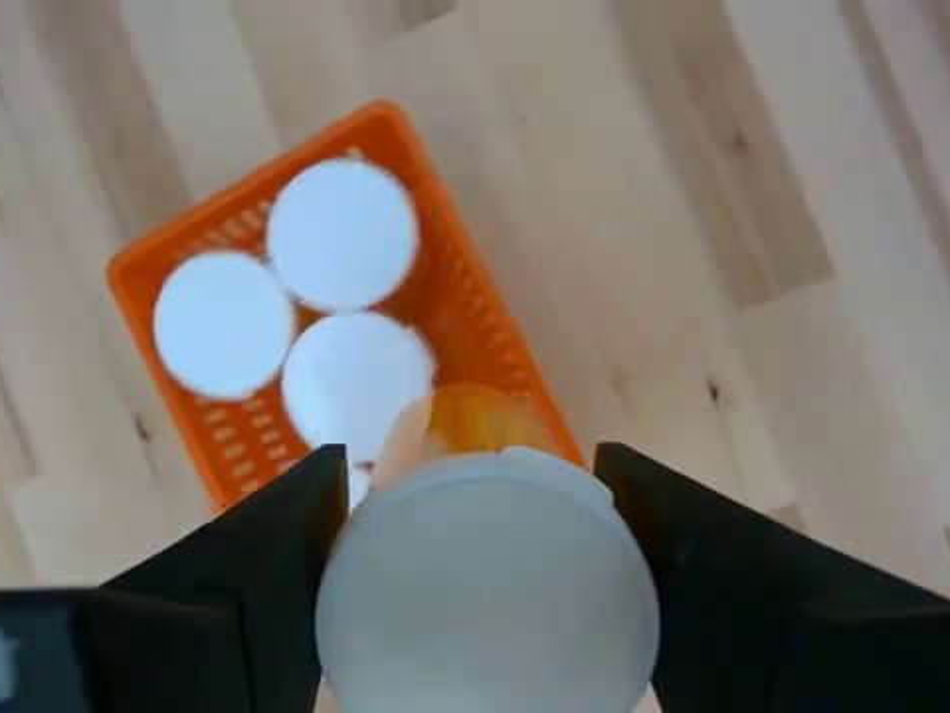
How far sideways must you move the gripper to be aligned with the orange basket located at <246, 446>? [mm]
73 millimetres to the left
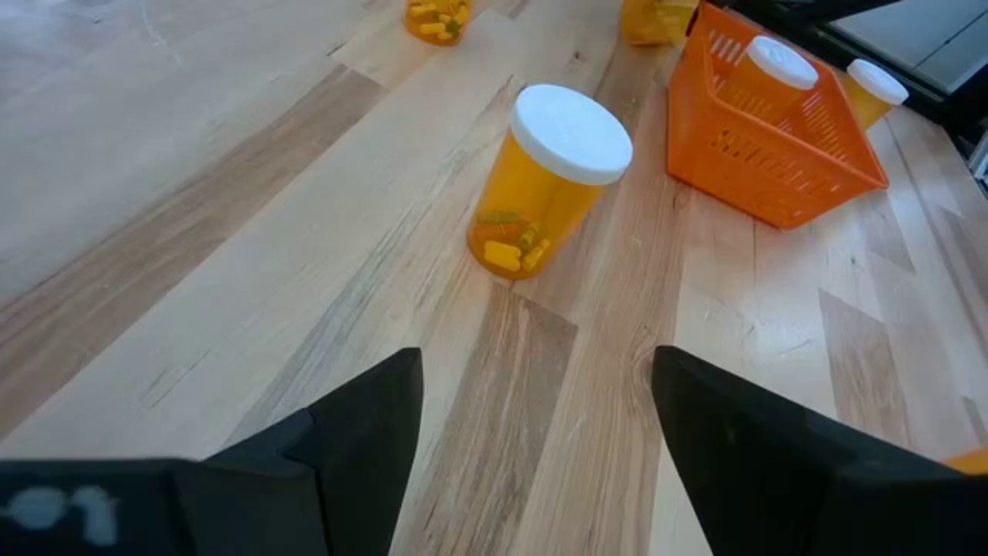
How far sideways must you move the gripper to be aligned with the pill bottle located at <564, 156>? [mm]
11 millimetres to the right
